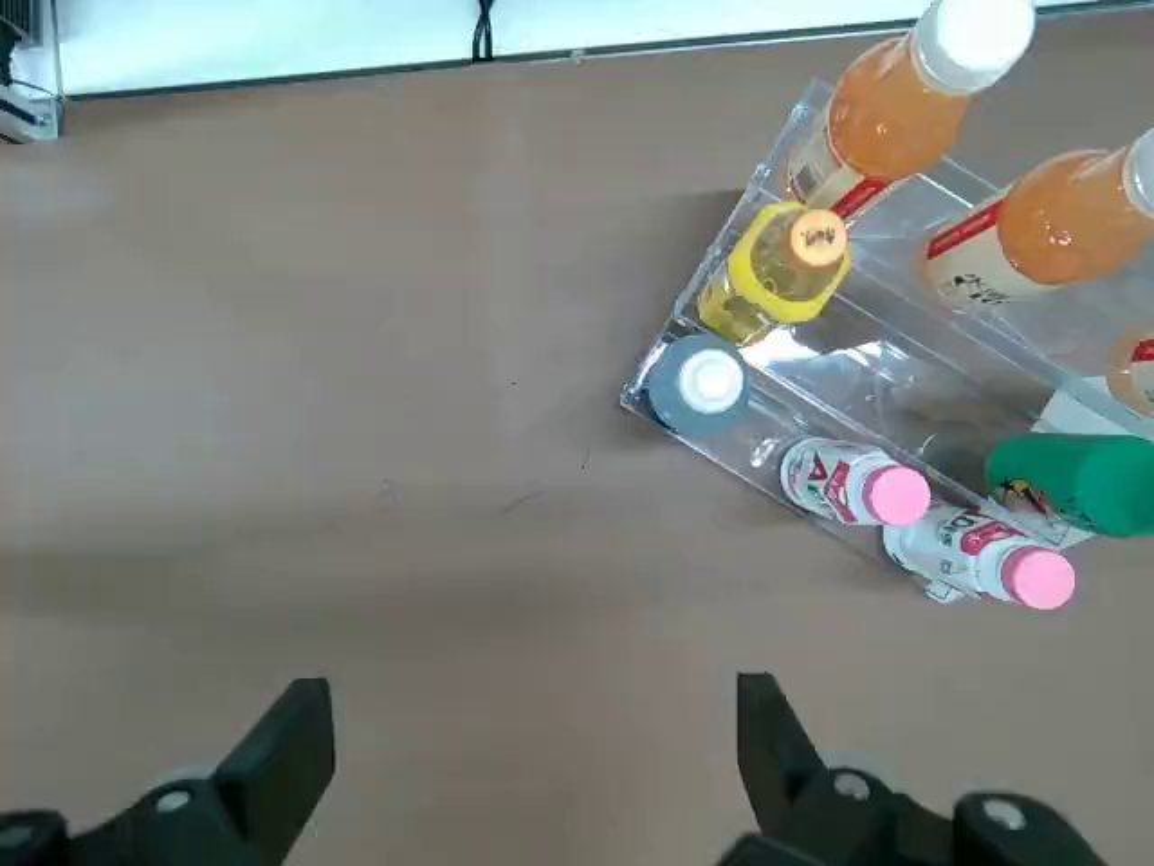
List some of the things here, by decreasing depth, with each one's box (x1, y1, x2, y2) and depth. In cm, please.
1. clear plastic tray: [620, 83, 1154, 545]; 61.5 cm
2. white bottle with pink cap: [884, 503, 1075, 610]; 50.8 cm
3. white bottle with pink cap: [779, 437, 930, 525]; 49.1 cm
4. bottle with blue-gray cap: [644, 334, 750, 437]; 43.3 cm
5. green bottle: [986, 433, 1154, 536]; 43.0 cm
6. yellow bottle: [696, 202, 851, 346]; 35.3 cm
7. orange juice bottle: [786, 0, 1035, 220]; 31.3 cm
8. orange juice bottle: [921, 130, 1154, 307]; 31.2 cm

